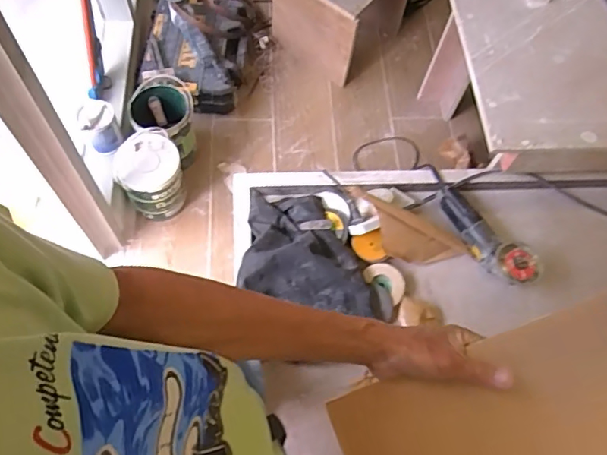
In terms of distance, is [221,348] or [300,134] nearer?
[221,348]

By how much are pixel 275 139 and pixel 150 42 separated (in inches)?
20.60

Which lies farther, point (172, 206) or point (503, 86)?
point (172, 206)

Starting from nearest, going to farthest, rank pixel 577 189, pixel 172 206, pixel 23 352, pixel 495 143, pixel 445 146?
pixel 23 352
pixel 495 143
pixel 577 189
pixel 172 206
pixel 445 146

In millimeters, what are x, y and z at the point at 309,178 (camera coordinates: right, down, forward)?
(15, -114, 1228)

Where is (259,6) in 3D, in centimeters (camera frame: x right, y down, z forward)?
(-17.5, -86.8, 204.3)

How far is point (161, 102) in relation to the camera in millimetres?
1582

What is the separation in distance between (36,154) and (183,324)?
74.9 centimetres

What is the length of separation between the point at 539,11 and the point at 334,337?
119.3 cm

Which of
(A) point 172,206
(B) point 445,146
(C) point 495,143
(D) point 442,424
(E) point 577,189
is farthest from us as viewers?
(B) point 445,146

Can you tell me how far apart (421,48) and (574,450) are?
181.2 cm

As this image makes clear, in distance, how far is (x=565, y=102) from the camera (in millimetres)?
1200

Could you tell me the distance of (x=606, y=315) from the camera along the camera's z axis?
0.49 meters

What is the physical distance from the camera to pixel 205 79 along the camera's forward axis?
171.3 centimetres

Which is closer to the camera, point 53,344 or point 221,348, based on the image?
point 53,344

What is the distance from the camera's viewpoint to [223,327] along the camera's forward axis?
0.45 metres

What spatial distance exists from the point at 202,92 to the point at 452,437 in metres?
1.43

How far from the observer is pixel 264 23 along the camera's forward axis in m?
1.98

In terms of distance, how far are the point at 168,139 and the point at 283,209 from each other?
19.19 inches

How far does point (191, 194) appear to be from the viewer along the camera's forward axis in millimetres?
1640

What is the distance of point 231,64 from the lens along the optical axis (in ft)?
5.68

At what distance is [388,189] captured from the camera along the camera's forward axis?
122.5 cm

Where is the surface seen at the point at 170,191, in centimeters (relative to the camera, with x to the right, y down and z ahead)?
(-37.5, -10.3, 147.3)
